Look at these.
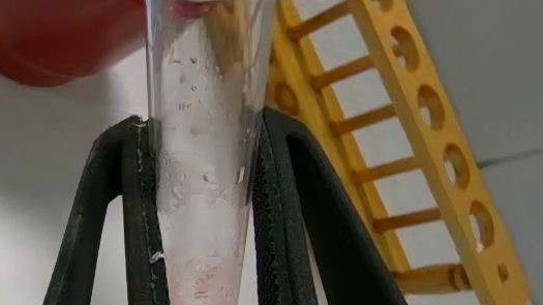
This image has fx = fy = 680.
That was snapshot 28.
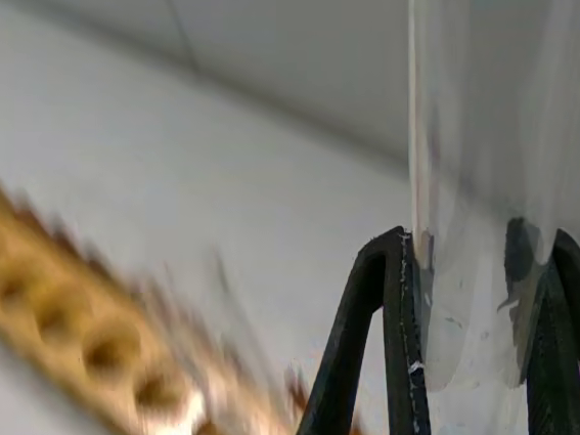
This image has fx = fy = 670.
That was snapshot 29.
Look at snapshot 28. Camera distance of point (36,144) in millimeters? Roughly 263mm from the viewpoint.
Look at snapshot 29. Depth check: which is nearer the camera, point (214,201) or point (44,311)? It looks like point (44,311) is nearer.
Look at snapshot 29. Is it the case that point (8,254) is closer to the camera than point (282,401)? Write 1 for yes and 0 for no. 0
